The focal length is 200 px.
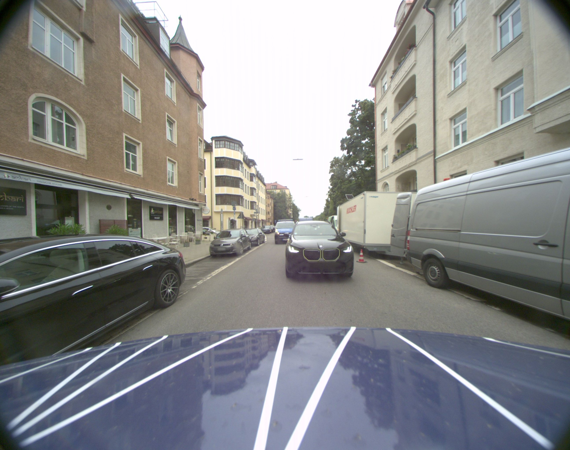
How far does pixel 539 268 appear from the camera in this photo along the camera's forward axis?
8.98ft

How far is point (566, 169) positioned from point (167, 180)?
17919 mm

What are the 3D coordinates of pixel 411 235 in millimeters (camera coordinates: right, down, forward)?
(3575, 246, 5723)

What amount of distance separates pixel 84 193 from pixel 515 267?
542 inches

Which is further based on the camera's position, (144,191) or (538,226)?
(144,191)

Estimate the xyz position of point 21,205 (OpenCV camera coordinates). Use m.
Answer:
(-9.26, -0.78, 7.00)

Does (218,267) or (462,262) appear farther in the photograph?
(218,267)

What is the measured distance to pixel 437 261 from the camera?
179 inches

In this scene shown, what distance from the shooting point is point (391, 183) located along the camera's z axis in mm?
20435

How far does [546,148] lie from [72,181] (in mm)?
19443

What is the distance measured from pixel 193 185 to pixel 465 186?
63.6 ft

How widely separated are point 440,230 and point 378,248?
385 cm

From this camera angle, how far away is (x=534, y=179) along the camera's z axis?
2946mm

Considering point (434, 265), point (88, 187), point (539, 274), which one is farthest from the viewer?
point (88, 187)

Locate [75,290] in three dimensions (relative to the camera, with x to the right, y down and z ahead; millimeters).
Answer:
(-2500, 749, 2371)

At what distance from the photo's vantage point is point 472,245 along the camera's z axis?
12.3 ft

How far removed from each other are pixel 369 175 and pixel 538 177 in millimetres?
33559

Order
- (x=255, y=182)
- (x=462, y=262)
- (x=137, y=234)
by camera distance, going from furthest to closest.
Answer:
(x=255, y=182)
(x=137, y=234)
(x=462, y=262)

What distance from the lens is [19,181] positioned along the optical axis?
266 inches

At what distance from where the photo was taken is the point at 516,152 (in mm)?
8840

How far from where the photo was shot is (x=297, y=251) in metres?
5.53

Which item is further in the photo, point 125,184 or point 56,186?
point 125,184

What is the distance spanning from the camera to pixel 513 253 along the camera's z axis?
10.0 ft
